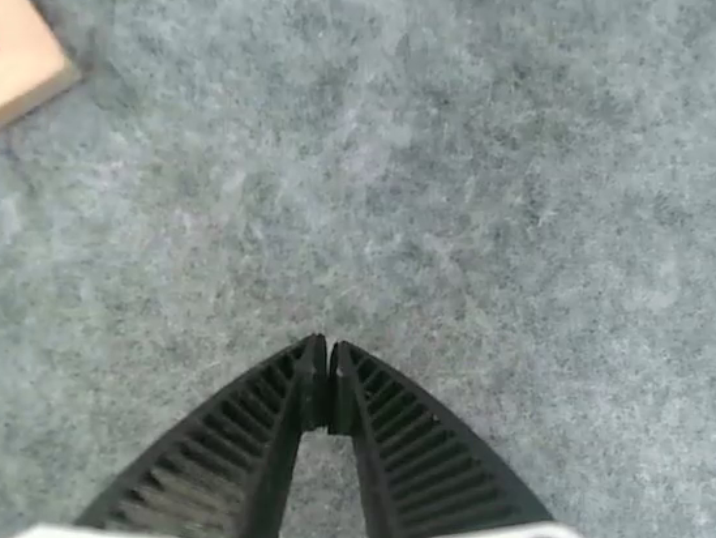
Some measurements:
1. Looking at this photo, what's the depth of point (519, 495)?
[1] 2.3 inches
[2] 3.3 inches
[2] 3.3 inches
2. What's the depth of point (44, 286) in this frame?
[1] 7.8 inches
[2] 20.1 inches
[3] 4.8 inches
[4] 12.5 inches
[3] 4.8 inches
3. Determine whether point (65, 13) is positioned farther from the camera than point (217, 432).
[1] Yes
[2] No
[1] Yes
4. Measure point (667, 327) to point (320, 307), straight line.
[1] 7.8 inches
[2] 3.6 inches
[2] 3.6 inches
